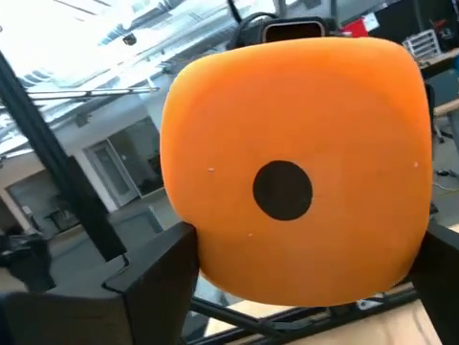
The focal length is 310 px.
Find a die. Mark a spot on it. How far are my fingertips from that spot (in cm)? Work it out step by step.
Where the fingertips would meet: pixel (300, 227), depth ≈ 10.9 cm
Die: pixel (292, 144), depth ≈ 8.2 cm
Ahead = object depth - fingertip depth = 8.2 - 10.9 = -2.7 cm
Right of the fingertips ≈ -0.5 cm
Down from the fingertips ≈ -2.7 cm
Total distance = √(ahead² + right² + down²) = √((-2.7)² + (-0.5)² + (-2.7)²) = 3.9 cm
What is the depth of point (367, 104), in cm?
7.7
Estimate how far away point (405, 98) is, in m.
0.08
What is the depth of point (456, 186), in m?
2.44
